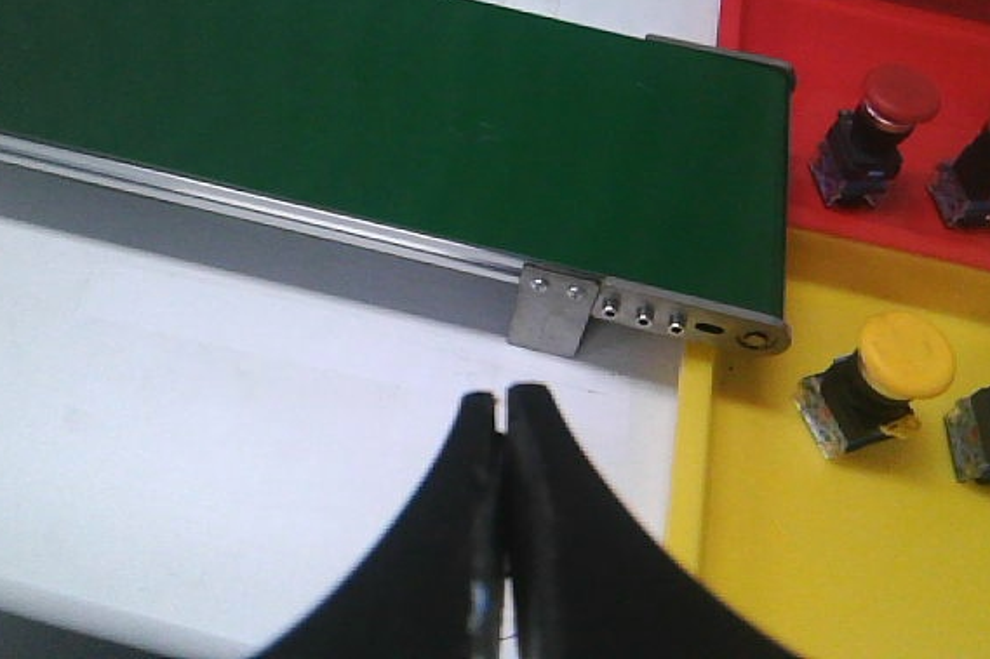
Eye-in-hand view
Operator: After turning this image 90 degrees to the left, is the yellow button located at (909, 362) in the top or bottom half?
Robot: Top.
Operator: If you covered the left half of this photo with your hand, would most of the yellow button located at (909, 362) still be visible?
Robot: Yes.
